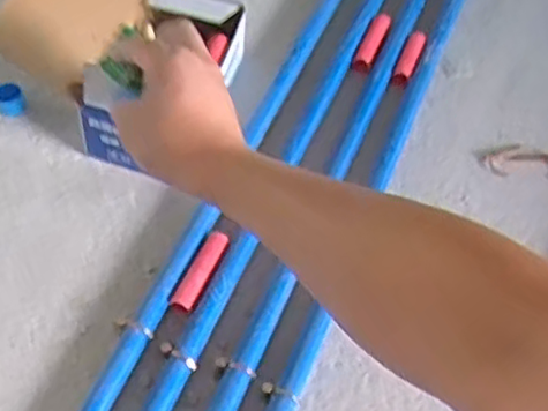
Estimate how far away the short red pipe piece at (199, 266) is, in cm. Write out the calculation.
Edges: (223, 232), (178, 309)
Real size ≈ 7.4 cm
Size in the image = √((223 - 178)² + (309 - 232)²) = 89 px
Focal length ≈ 770 px
Depth = focal length × real size / size in the image = 770 × 7.4 / 89 = 64.0 cm
